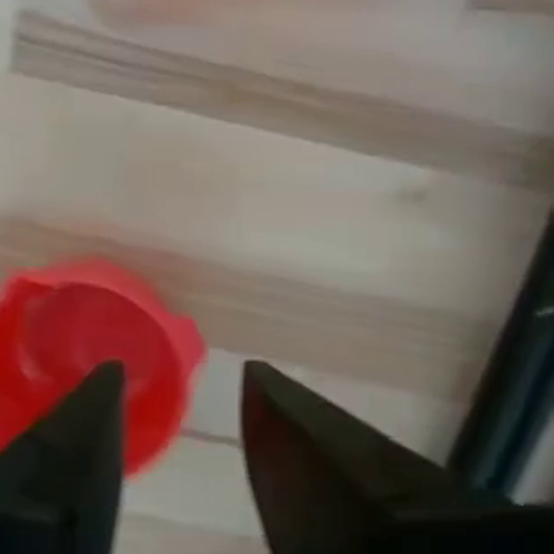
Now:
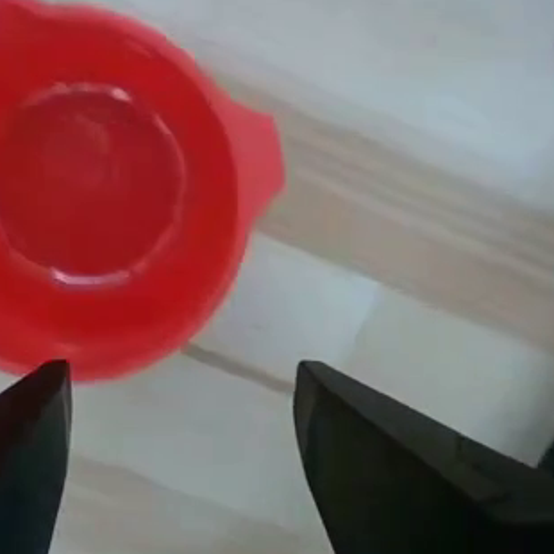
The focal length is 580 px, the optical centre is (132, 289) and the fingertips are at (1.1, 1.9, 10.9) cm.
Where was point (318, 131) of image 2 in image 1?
[239, 277]
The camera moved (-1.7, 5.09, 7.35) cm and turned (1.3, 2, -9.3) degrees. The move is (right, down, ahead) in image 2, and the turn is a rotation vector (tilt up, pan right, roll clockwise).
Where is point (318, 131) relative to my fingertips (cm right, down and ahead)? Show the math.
Same point in image 1: (239, 277)
Lens distortion: small
Without the rotation = (239, 277) rotated by (-1.3, -2, 9.3) degrees = (218, 306)
Shift in y = 306 - 131 = 175 px
Pixels from centre = 306 - 289 = 17 px
Depth = (focal length × move down - pixels from centre × move ahead) / shift = (580 × 5.09 - 17 × 7.35) / 175 = (2952.2 - 124.95) / 175 = 2827.25 / 175 = 16.2 cm
Right of the camera = (x - centre x) × depth / focal length = (318 - 132) × 16.2 / 580 = 5.2 cm
Down from the camera = (y - centre y) × depth / focal length = (131 - 289) × 16.2 / 580 = -4.4 cm
Offset = (right, down, depth) - fingertips = (5.2, -4.4, 16.2) - (1.1, 1.9, 10.9) = (4.1, -6.3, 5.3) cm
Would closing now pinch that exact spot? no
